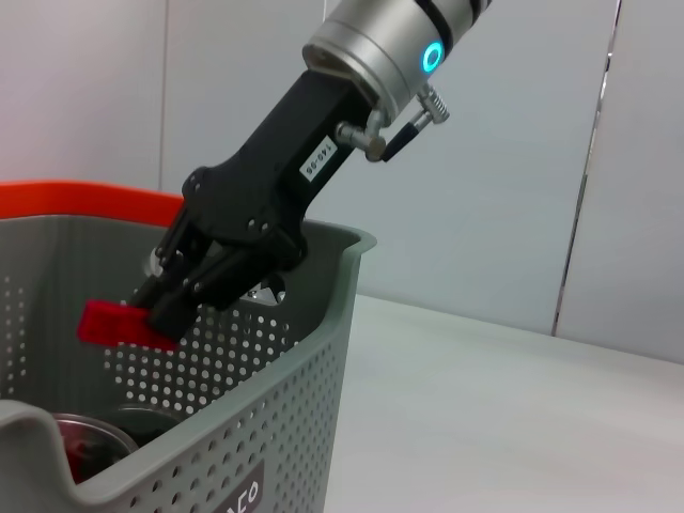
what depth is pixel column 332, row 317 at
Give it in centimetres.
Approximately 33.0 cm
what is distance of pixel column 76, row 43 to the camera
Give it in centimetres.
Approximately 51.0 cm
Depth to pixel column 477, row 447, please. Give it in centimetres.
Approximately 54.5 cm
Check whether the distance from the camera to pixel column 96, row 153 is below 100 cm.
Yep
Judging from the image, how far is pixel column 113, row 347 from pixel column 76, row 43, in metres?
Approximately 0.238 m
